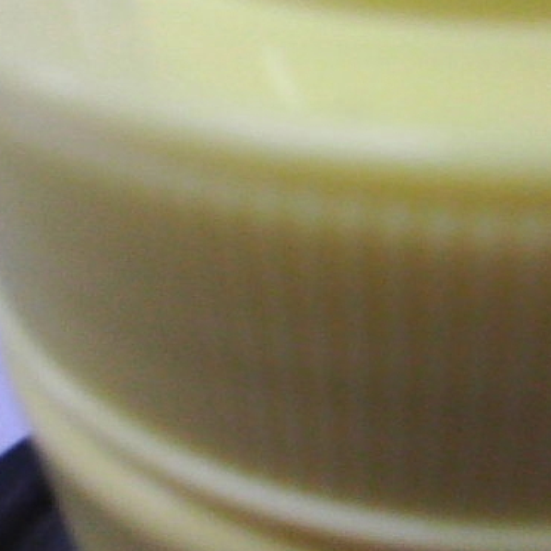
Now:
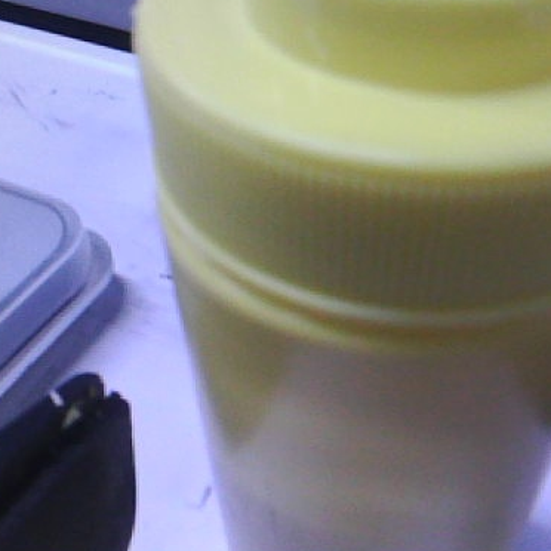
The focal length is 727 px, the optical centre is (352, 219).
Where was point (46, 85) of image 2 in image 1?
hidden
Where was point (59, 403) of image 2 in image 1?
on the gripper
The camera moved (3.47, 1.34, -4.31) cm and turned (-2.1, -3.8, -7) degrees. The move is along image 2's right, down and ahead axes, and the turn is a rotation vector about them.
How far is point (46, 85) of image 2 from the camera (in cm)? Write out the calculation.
Same point in image 1: hidden, so can't triangulate
Depth by eye ≈ 36.6 cm
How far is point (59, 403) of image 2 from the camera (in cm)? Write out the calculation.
Same point in image 1: it moves with the camera, so can't triangulate
Depth by eye ≈ 10.0 cm
